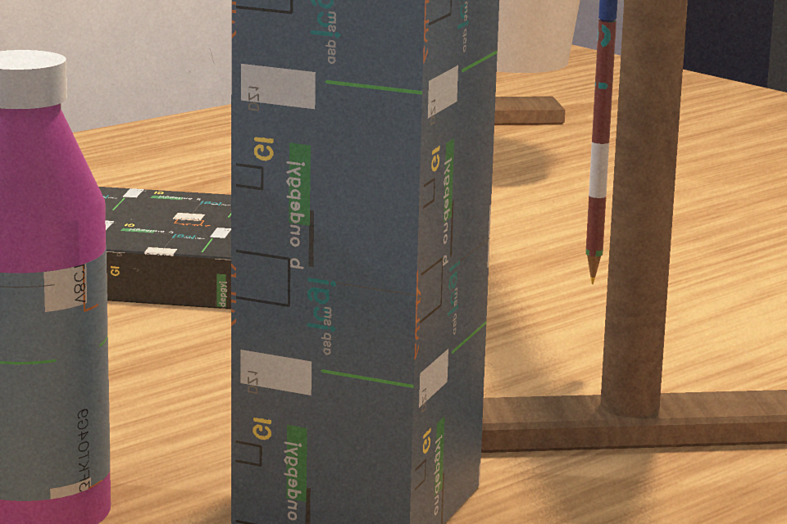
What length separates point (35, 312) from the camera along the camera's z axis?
0.68 meters

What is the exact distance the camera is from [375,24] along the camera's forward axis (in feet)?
2.10

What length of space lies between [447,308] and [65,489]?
143 mm

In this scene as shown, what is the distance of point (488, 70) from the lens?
2.282ft

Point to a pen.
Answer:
[601,133]

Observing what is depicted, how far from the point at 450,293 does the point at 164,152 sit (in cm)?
52.7

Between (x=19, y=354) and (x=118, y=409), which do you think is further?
(x=118, y=409)

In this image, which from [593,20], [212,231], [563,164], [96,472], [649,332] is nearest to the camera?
[96,472]

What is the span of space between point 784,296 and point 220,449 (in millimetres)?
316

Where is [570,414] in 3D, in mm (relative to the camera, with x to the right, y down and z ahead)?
(68, 58, 788)

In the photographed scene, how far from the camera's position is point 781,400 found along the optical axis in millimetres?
808

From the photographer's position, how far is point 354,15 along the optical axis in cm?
64.1

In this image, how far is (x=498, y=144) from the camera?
4.024ft

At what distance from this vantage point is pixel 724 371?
871 millimetres

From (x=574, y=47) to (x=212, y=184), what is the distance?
451mm

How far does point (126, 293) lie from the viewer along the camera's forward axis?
93.5 centimetres

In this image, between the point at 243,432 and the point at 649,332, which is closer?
the point at 243,432

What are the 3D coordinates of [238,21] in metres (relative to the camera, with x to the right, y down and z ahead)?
(-0.049, -0.077, 0.657)
